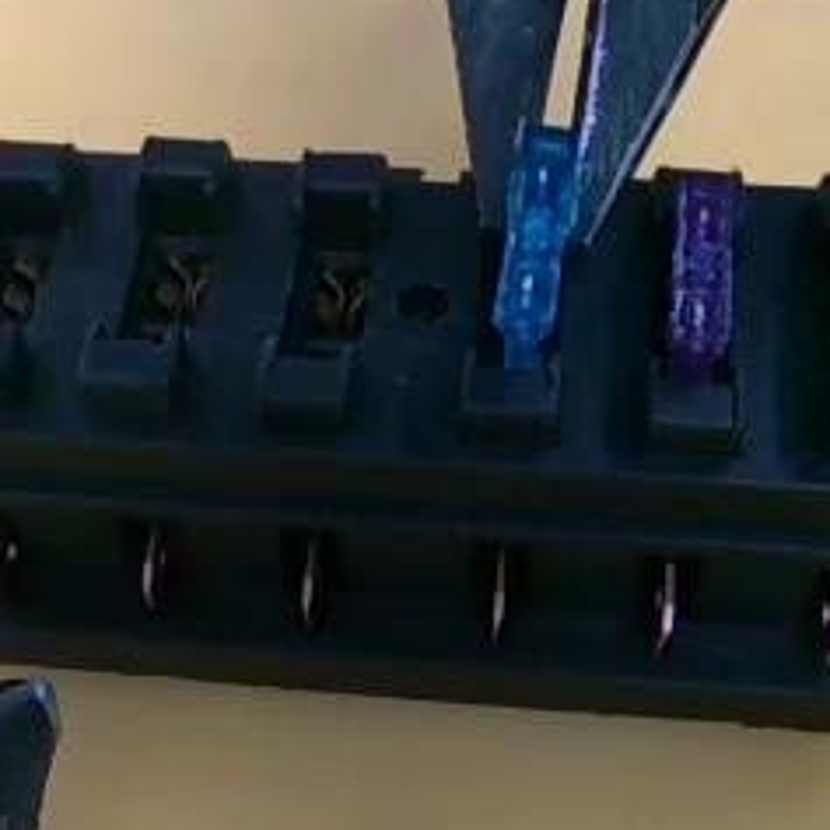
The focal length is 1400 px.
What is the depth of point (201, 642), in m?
0.134
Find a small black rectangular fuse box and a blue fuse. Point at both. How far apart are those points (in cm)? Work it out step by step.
Small black rectangular fuse box: pixel (218, 429), depth: about 12.1 cm
Blue fuse: pixel (544, 183), depth: about 11.4 cm
Difference in the image plane: about 3.3 cm
Depth difference = 12.1 - 11.4 = 0.7 cm
Straight-line distance = sqrt(difference in the image plane^2 + depth difference^2) = sqrt(3.3^2 + 0.7^2) = 3.4 cm
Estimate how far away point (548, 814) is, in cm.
13.3
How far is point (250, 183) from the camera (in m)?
0.136
